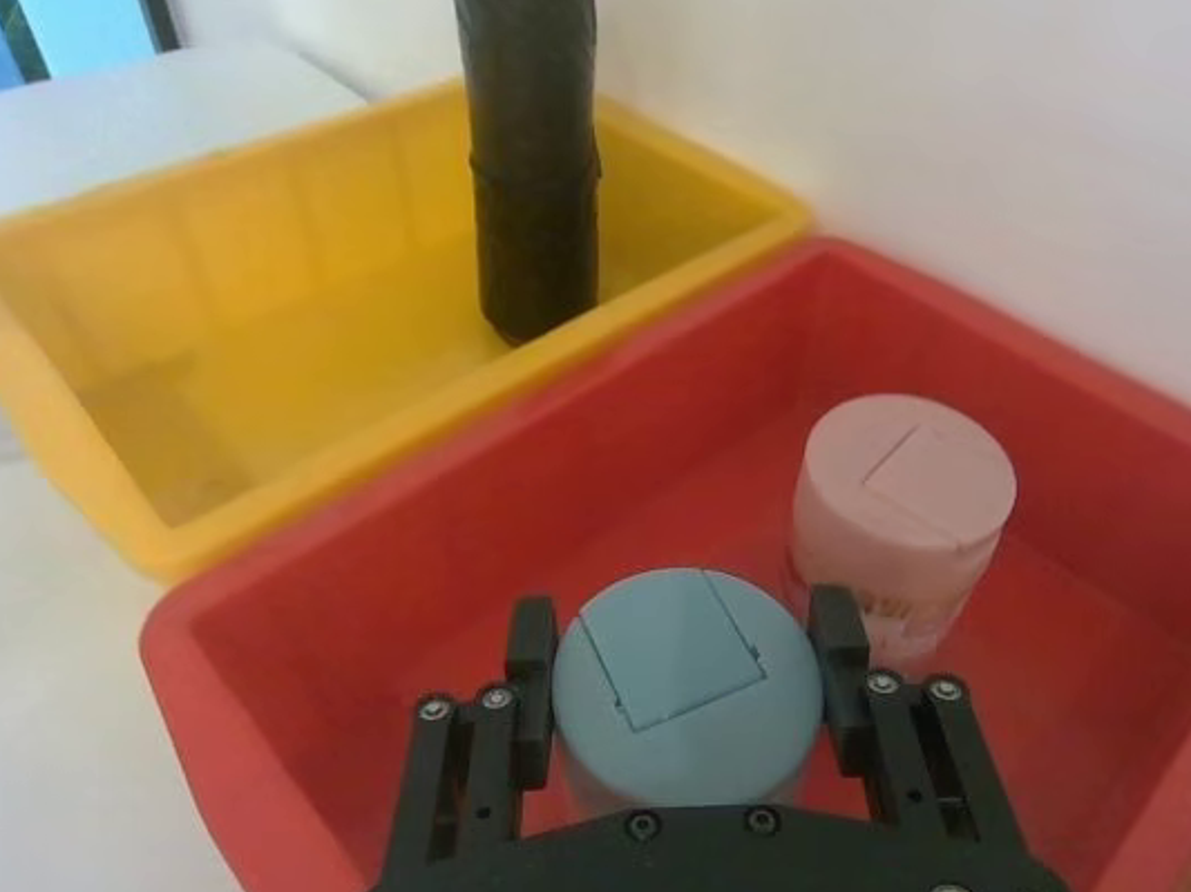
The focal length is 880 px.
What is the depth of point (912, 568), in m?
0.195
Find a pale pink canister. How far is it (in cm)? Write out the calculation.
Pixel: (899, 506)
Opposite edges: (799, 479), (985, 572)
Apparent span = √((985 - 799)² + (572 - 479)²) = 208 px
Real span ≈ 4.7 cm
Depth = focal length × real span / apparent span = 880 × 4.7 / 208 = 19.9 cm
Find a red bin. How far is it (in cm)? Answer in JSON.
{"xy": [269, 665], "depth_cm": 20.6}
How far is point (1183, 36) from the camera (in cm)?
21.5
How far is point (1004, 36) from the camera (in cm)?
24.5
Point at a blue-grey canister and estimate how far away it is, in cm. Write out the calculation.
Pixel: (687, 687)
Opposite edges: (553, 687), (821, 687)
Apparent span = 821 - 553 = 268 px
Real span ≈ 4.9 cm
Depth = focal length × real span / apparent span = 880 × 4.9 / 268 = 16.1 cm
